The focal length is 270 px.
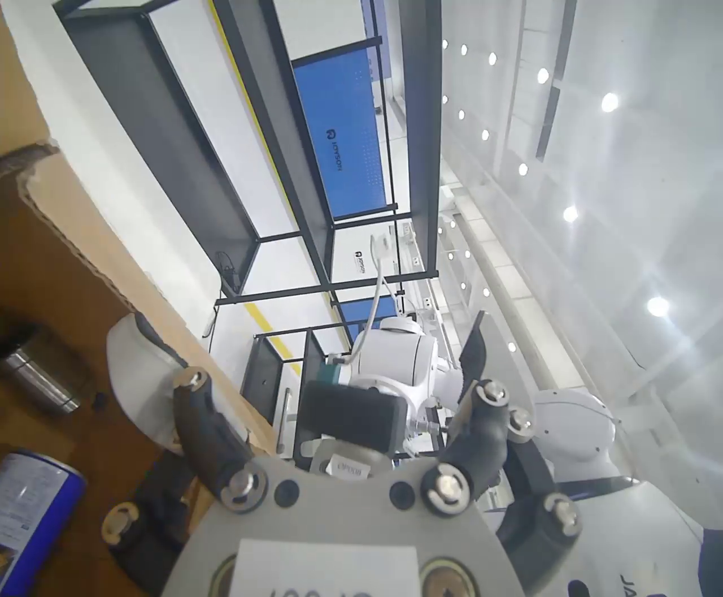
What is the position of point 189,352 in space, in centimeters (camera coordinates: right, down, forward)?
(-13.0, 4.1, 22.3)

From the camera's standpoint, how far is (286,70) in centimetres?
70.2

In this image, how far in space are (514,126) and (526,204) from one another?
1392 millimetres

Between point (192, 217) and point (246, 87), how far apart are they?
43.3cm

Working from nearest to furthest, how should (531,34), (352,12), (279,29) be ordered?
(279,29) < (352,12) < (531,34)

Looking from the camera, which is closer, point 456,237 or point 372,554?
point 372,554

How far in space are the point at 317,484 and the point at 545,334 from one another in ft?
20.239

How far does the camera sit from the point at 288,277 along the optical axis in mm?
2655

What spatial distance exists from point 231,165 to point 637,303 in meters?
5.524

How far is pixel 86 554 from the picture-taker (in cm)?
17.2

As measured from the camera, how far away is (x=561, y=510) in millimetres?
63

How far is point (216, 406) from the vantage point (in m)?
0.081

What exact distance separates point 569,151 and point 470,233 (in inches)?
83.12

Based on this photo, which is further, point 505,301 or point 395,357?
point 505,301

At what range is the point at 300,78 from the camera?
7.105 feet

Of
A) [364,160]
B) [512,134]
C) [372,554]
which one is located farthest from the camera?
[512,134]

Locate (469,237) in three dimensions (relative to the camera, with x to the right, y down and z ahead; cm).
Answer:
(262.6, -139.3, 565.4)

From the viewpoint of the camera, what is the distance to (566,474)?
394 millimetres

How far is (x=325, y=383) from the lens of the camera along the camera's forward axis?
17.8 cm

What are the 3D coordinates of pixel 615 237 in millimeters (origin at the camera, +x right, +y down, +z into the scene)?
(3913, -957, 3674)

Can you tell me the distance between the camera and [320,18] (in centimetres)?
188.8

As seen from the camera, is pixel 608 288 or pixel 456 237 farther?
pixel 456 237

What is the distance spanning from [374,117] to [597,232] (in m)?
3.921
